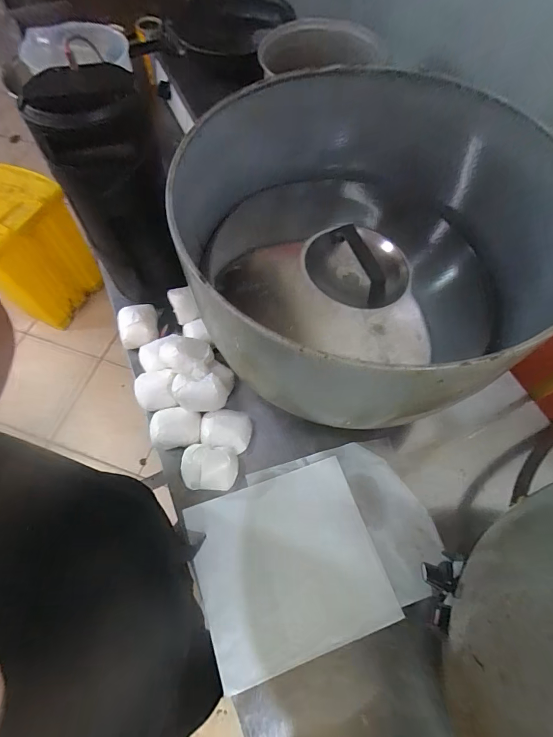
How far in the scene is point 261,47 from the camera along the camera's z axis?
0.788 meters

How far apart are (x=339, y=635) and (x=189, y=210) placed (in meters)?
0.691

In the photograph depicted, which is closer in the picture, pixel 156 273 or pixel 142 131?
pixel 142 131

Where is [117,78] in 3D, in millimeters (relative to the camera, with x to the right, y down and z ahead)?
(-198, -361, 459)

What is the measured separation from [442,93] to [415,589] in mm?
732

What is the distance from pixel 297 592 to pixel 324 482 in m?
0.164

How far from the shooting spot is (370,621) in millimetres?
525

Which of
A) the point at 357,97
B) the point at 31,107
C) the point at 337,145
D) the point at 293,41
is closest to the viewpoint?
the point at 31,107

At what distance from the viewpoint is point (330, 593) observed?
0.545 m

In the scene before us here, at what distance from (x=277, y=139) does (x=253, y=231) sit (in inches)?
6.79

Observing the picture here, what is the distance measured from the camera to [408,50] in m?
0.765

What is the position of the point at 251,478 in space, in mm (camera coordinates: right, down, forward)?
(-43, 185, 620)

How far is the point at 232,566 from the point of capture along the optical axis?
1.860 ft

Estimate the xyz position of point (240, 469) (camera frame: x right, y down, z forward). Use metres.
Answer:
(-0.061, 0.172, 0.625)

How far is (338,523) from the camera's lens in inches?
22.86

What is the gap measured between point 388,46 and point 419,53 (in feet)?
0.329

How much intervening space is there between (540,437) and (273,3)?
952 millimetres

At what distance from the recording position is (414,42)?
0.768 meters

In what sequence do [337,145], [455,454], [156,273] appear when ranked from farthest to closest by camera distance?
[455,454]
[156,273]
[337,145]

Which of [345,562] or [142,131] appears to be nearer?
[142,131]

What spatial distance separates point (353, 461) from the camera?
24.68 inches

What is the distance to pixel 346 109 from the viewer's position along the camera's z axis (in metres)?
0.543

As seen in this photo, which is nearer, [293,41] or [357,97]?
[357,97]
